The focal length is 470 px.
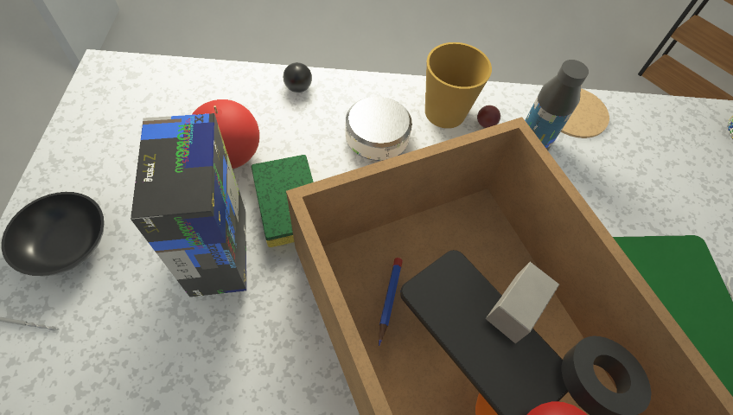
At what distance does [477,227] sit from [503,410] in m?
0.230

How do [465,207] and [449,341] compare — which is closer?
[449,341]

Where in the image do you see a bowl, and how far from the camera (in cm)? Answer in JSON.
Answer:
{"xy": [53, 233], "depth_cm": 52.5}

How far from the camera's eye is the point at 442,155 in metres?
0.475

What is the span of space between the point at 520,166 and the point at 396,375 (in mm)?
255

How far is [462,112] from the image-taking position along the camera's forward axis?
24.13 inches

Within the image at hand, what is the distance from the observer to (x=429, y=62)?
580 mm

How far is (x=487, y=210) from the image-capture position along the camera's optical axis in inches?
22.66

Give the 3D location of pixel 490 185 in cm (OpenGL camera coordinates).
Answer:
(15.3, 2.7, -58.3)

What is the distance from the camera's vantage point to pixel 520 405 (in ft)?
1.256

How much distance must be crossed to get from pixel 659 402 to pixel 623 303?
3.68 inches

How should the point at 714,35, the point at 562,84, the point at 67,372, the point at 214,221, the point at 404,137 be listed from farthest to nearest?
the point at 714,35, the point at 404,137, the point at 562,84, the point at 67,372, the point at 214,221

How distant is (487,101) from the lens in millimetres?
672

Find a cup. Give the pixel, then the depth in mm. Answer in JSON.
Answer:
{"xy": [454, 71], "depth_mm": 632}

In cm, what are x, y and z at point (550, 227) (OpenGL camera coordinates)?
(19.3, -2.1, -49.6)

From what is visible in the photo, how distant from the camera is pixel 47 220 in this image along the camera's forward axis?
52.8 cm

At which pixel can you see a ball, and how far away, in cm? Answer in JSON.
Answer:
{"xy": [297, 77], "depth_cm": 62.7}

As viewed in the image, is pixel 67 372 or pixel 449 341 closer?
pixel 449 341

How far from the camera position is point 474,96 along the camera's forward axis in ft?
1.918

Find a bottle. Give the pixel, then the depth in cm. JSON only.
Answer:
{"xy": [557, 102], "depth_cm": 54.8}

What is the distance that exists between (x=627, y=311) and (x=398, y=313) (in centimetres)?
21.6
